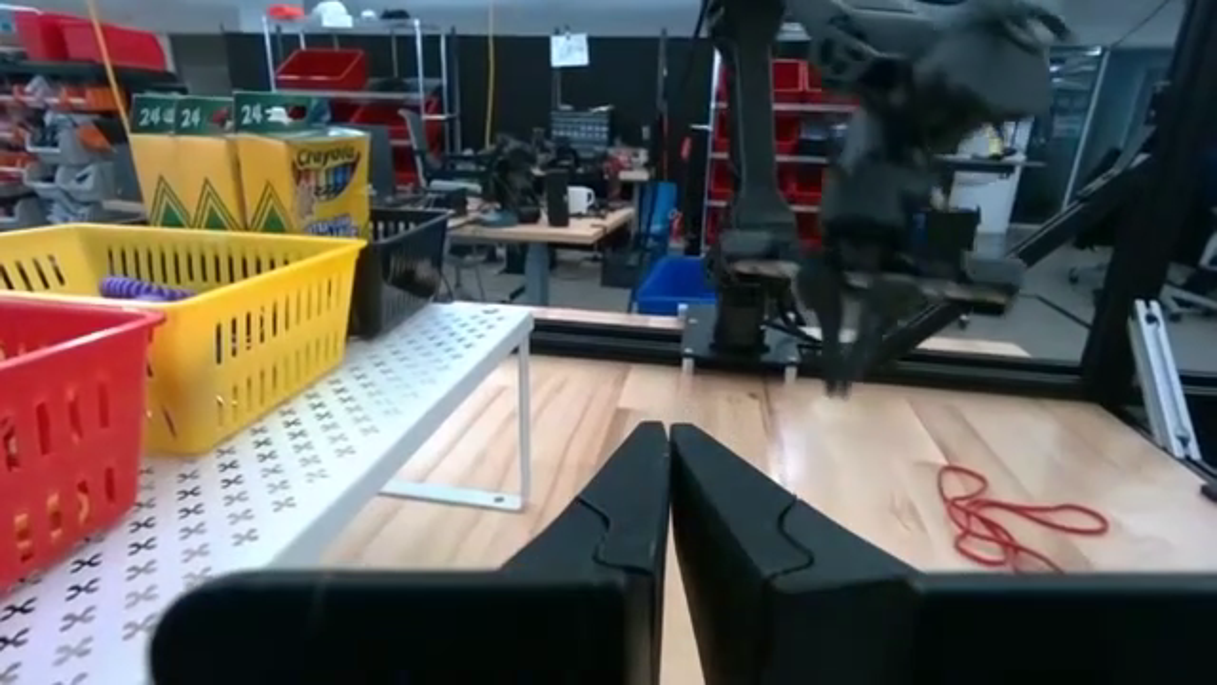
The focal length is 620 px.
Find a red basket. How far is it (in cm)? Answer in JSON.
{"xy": [73, 345], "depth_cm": 14.3}
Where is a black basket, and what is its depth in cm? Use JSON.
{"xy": [400, 267], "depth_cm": 32.3}
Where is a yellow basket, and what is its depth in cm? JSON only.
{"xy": [248, 341], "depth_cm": 21.4}
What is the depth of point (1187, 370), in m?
0.62
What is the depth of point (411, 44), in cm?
385.6
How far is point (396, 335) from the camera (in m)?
0.32
